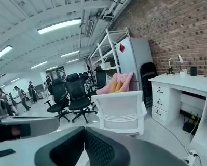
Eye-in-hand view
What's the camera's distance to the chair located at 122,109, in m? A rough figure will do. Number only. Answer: 0.74
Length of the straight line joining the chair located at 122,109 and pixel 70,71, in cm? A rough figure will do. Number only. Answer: 469
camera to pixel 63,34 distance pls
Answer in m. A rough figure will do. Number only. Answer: 2.75
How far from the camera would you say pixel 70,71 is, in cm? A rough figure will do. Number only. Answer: 470
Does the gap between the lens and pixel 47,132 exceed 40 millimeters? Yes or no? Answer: Yes
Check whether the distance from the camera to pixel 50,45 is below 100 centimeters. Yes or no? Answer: No
